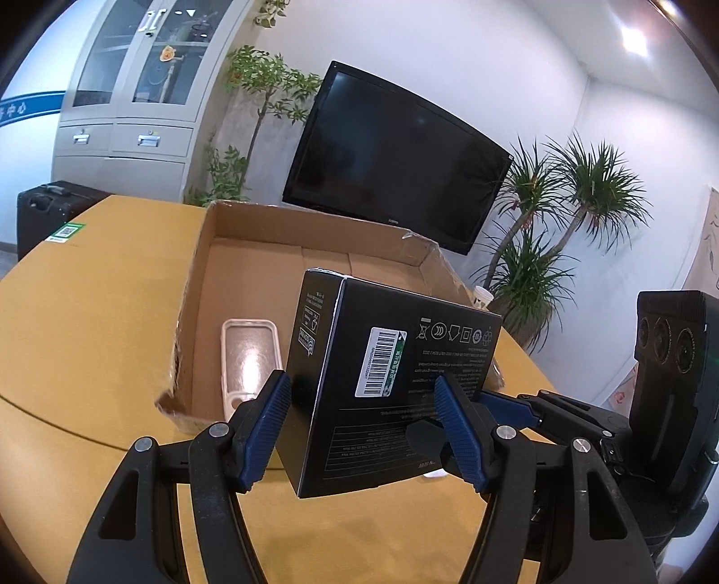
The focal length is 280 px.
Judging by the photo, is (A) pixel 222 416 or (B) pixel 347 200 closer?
(A) pixel 222 416

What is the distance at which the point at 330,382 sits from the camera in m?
0.096

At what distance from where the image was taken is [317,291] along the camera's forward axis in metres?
0.103

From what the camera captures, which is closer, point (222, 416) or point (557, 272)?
point (222, 416)

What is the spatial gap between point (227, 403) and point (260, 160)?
1.304 metres

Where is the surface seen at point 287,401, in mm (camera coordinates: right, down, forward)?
(-29, 40, 106)

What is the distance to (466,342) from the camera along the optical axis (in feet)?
0.416

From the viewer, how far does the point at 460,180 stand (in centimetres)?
128.1

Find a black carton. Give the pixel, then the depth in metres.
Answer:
(405, 382), 0.111 metres

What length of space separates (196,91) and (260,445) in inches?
44.72

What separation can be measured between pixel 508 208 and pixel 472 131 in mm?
538

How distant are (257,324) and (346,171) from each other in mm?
988

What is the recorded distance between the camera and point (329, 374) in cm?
9.5

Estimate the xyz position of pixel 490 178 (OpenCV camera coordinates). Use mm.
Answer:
(718, -690, 1308)

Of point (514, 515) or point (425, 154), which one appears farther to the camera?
point (425, 154)

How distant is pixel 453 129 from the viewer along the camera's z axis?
1104 millimetres

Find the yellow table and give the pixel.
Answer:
[90,315]

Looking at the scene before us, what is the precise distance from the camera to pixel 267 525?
18.9 centimetres

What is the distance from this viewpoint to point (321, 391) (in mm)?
95
